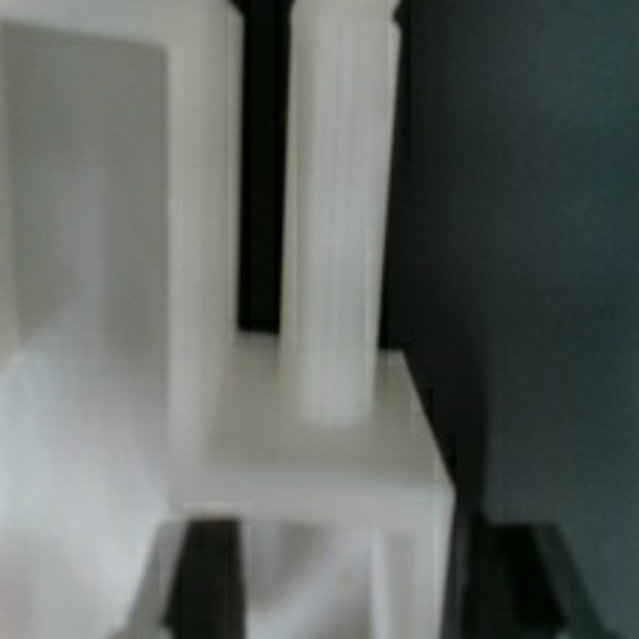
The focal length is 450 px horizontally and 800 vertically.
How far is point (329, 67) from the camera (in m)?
0.060
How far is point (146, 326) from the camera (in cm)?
8.0
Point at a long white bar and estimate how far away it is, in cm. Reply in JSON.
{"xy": [343, 55], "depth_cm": 5.9}
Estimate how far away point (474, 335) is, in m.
0.085
